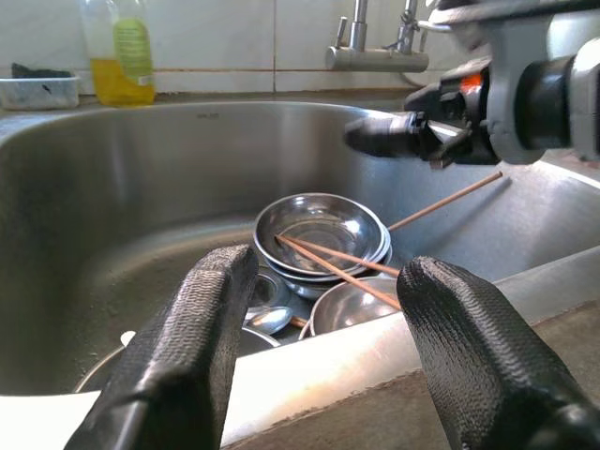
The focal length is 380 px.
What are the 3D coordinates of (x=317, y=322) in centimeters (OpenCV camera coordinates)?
(1.3, 9.1, 35.4)

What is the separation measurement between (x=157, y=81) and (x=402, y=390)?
0.547 meters

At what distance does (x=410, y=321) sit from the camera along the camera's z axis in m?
0.108

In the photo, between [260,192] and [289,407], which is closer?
[289,407]

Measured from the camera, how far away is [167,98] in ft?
1.718

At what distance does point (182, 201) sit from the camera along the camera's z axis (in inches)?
21.75

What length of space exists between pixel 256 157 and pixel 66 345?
34.7 centimetres

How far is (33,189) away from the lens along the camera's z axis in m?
0.351

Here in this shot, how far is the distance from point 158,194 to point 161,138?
0.077 metres

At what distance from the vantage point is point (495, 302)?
73 mm

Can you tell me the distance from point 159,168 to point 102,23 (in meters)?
0.179

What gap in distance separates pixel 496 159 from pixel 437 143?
0.120 feet

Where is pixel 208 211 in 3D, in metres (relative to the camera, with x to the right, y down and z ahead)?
(-0.145, -0.020, 0.580)

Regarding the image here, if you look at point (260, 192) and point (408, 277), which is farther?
point (260, 192)

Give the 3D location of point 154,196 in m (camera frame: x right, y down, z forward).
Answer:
(-0.206, -0.039, 0.524)

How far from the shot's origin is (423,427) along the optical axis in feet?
0.326

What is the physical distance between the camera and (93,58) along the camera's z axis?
451mm

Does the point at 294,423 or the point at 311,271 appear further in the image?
the point at 311,271

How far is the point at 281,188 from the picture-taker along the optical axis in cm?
60.7

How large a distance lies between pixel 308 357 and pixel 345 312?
0.258m

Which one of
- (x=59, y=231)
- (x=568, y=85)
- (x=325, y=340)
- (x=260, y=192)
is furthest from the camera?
(x=260, y=192)

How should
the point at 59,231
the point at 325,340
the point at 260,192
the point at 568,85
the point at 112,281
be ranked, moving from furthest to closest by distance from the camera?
the point at 260,192
the point at 112,281
the point at 59,231
the point at 568,85
the point at 325,340

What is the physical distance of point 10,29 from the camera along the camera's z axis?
447 millimetres
